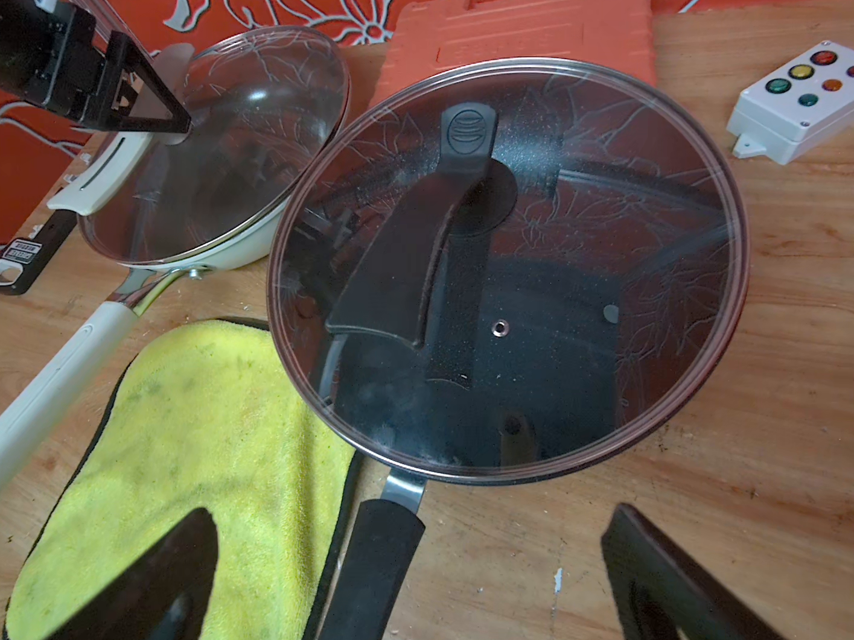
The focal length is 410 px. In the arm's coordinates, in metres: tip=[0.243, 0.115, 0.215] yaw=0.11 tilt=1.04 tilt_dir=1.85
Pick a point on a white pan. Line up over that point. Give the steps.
White pan: pixel (229, 254)
Spot straight below the gripper: (499, 552)
Gap right in the picture ~ -0.214 m
Gap up in the picture ~ 0.214 m
Picture right, in the arm's axes = (cos(yaw), sin(yaw)) = (cos(0.11), sin(0.11)) = (0.994, 0.110)
Picture up, in the arm's axes = (-sin(yaw), cos(yaw)) = (-0.110, 0.994)
Move = gap right * picture right + gap up * picture up = -0.214 * (0.994, 0.110) + 0.214 * (-0.110, 0.994) = (-0.236, 0.189) m
Target = tip + move = (0.243, 0.115) + (-0.236, 0.189) = (0.007, 0.304) m
Distance to move = sqrt((-0.236)**2 + 0.189**2) = 0.302 m
Lined up to begin with (within 0.02 m)? 0.302 >= 0.02, so no
